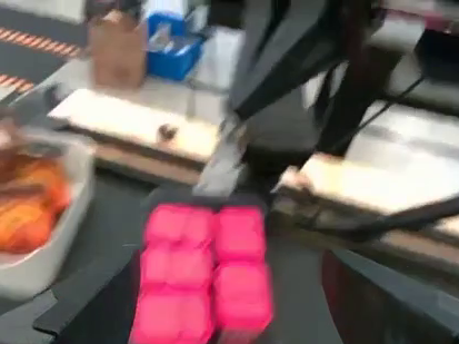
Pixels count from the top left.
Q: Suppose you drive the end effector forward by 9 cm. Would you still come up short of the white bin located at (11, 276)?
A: yes
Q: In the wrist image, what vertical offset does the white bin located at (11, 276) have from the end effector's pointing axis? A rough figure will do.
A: 13 cm down
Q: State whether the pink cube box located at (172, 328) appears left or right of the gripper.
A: left
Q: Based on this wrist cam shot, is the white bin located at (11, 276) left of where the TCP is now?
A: yes
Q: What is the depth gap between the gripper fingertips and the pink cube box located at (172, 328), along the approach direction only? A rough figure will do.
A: 16 cm
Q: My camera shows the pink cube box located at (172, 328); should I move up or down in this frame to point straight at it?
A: down
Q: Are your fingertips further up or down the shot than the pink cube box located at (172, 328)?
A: up
